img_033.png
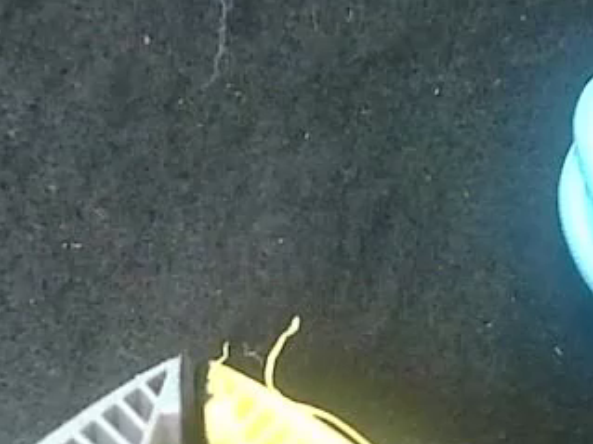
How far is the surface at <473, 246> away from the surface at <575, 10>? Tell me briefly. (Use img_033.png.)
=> That's roughly 4.5 cm.
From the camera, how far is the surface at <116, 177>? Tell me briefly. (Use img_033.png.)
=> Roughly 14.3 cm from the viewpoint.
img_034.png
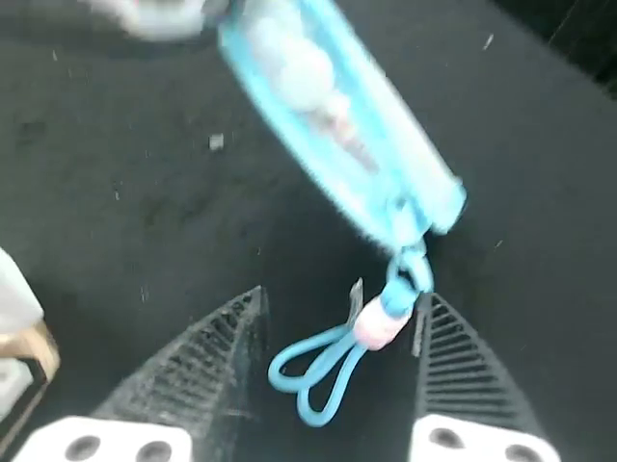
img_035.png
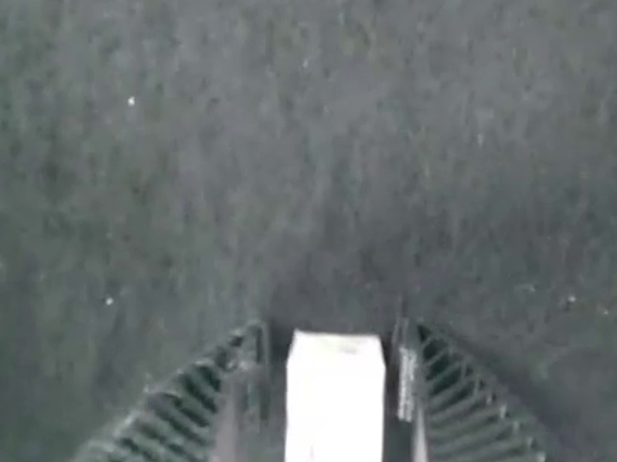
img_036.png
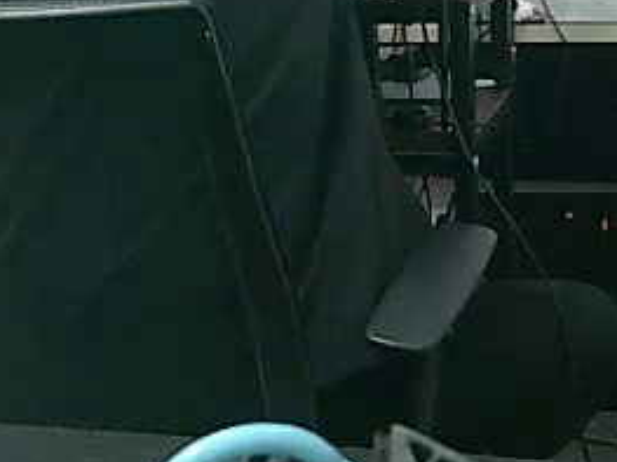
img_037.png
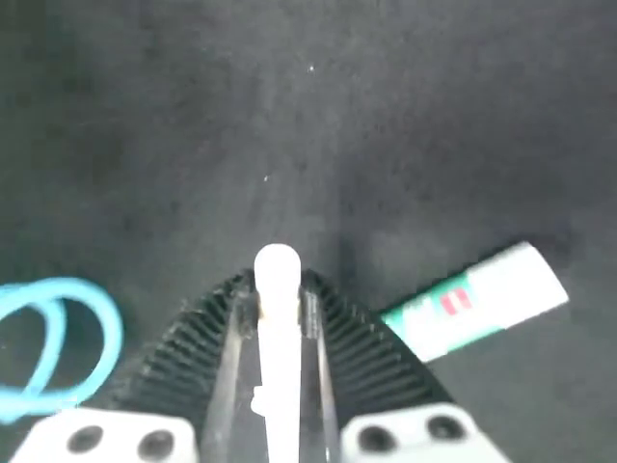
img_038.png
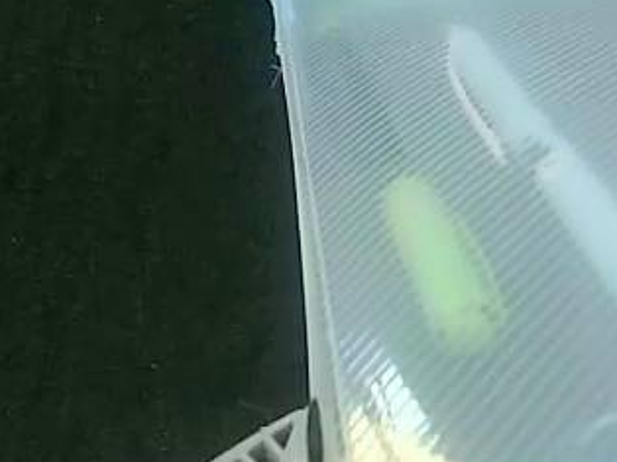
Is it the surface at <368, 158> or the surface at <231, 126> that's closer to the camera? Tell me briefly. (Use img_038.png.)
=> Pretty sure it's the surface at <368, 158>.
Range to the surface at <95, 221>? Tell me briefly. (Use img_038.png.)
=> Looks like 24.4 cm.
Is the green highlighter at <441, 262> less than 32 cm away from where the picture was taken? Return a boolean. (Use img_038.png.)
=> true
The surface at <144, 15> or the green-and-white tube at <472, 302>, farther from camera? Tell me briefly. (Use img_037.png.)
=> Looks like the green-and-white tube at <472, 302>.
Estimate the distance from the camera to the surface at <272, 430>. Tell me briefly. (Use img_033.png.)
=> The surface at <272, 430> sits about 11.3 cm away.
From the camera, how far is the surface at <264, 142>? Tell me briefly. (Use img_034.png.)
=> Around 30.3 cm.
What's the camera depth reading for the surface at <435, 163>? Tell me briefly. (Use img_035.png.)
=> The depth is 12.4 cm.
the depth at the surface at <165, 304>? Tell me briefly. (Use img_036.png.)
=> I'd estimate 73.8 cm.
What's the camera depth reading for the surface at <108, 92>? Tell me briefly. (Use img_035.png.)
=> The depth is 13.0 cm.
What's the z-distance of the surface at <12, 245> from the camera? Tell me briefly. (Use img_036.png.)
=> About 72.8 cm from the camera.
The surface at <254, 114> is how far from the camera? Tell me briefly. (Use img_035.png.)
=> 12.7 cm.
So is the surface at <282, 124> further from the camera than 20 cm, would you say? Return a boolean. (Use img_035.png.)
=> false
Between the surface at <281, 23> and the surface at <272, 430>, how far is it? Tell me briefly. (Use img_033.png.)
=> My estimate is 7.1 cm.
